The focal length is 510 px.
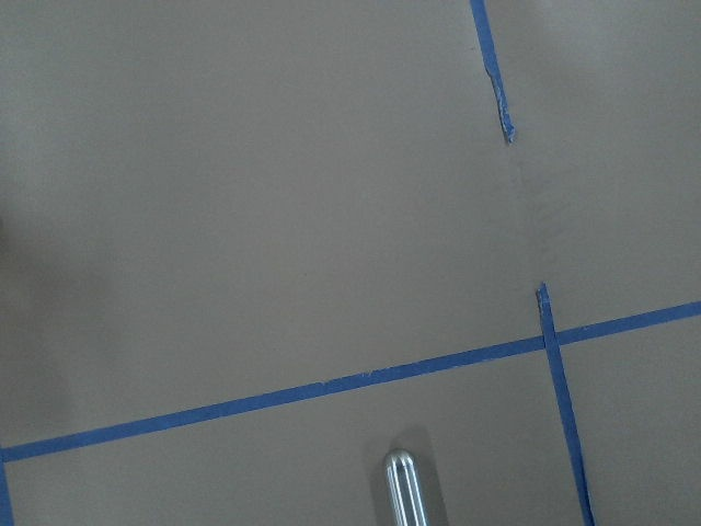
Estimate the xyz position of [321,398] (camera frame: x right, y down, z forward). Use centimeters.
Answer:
(-2.1, 9.4, 36.2)

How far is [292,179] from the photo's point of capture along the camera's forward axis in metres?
0.369

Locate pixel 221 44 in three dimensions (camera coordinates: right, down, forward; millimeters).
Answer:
(-95, -162, 373)

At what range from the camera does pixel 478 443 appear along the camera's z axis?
363 mm

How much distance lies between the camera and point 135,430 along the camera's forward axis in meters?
0.358

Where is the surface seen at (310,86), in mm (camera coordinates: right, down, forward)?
(-30, -132, 373)

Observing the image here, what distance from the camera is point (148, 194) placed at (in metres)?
0.366

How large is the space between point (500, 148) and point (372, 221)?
10.8 cm

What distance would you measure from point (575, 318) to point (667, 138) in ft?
0.495

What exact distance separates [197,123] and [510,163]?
0.230 m

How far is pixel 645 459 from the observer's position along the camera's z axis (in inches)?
14.39

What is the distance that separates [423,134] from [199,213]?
172 millimetres

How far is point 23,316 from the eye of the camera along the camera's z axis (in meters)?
0.360

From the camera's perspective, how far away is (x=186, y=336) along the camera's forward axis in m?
0.362

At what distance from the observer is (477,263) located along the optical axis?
0.369 meters

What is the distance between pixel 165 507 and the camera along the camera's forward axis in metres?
0.356

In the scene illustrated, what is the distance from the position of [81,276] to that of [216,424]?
14.2 centimetres

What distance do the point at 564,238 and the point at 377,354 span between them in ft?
0.526
